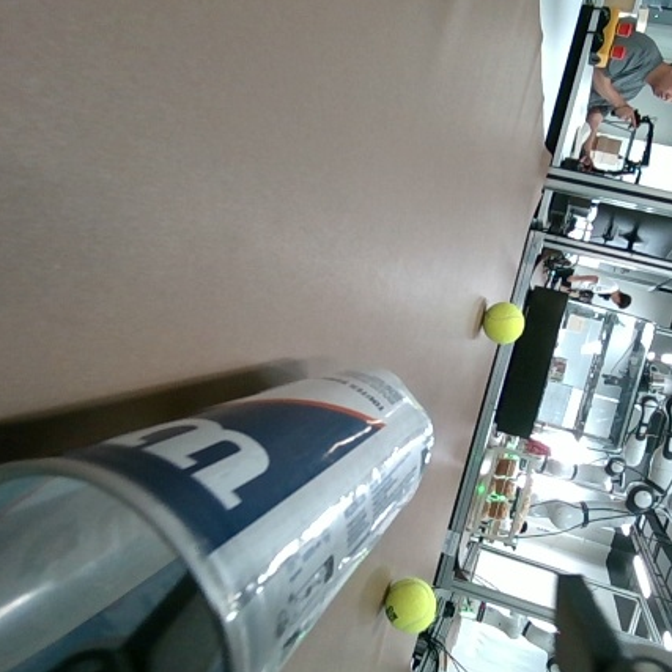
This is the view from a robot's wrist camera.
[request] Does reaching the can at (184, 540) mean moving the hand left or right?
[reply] Left
